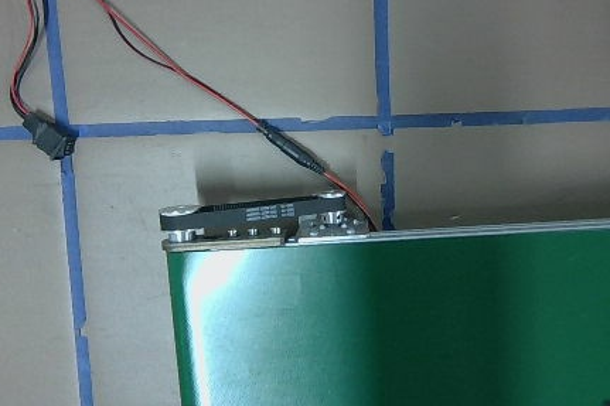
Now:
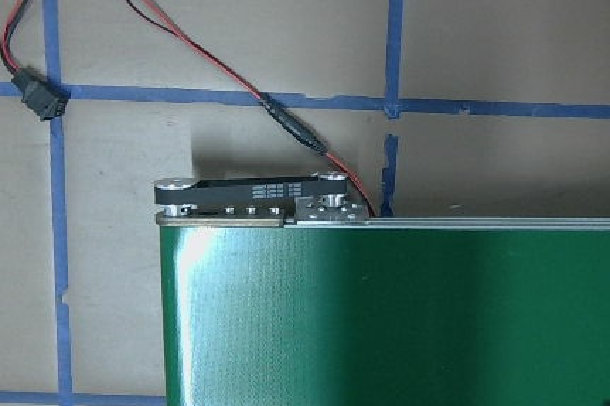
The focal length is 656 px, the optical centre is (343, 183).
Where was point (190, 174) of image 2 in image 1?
[195, 202]
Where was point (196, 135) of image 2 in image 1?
[199, 164]
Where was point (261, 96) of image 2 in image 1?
[258, 123]
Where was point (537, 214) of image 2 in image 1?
[537, 219]
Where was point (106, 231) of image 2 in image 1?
[119, 263]
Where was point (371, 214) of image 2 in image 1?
[372, 229]
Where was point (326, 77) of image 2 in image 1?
[320, 99]
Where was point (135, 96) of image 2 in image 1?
[139, 132]
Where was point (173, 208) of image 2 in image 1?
[178, 234]
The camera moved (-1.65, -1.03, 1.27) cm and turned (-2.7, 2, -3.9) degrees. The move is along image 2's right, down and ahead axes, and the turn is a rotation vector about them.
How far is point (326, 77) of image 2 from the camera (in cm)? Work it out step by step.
Match in image 1: (320, 99)
Lens distortion: small
With the camera's turn undone = (320, 99) rotated by (2.7, -2, 3.9) degrees = (304, 65)
Shift in x = 304 - 326 = -22 px
Pixels from centre = 304 - 343 = -39 px
Depth = (focal length × move right - pixels from centre × move ahead) / shift = (656 × (-1.65) - (-39) × 1.27) / (-22) = (-1082.4 - (-49.53)) / (-22) = -1032.87 / (-22) = 46.9 cm
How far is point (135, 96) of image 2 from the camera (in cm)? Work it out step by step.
Match in image 1: (139, 132)
Lens distortion: small
With the camera's turn undone = (139, 132) rotated by (2.7, -2, 3.9) degrees = (118, 85)
Shift in x = 118 - 135 = -17 px
Pixels from centre = 118 - 343 = -225 px
Depth = (focal length × move right - pixels from centre × move ahead) / shift = (656 × (-1.65) - (-225) × 1.27) / (-17) = (-1082.4 - (-285.75)) / (-17) = -796.65 / (-17) = 46.9 cm
